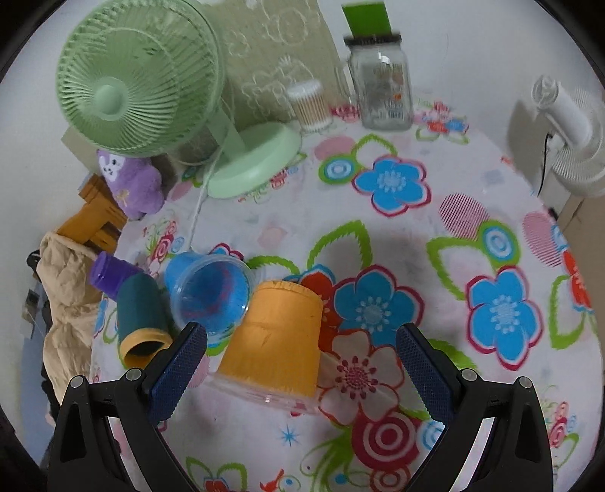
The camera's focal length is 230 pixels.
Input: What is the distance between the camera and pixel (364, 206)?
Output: 22 cm
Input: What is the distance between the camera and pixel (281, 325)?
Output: 14 cm
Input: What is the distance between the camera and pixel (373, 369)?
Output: 15 cm
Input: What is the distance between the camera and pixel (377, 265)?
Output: 19 cm
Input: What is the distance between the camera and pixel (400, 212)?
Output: 21 cm
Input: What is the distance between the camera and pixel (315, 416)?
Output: 15 cm
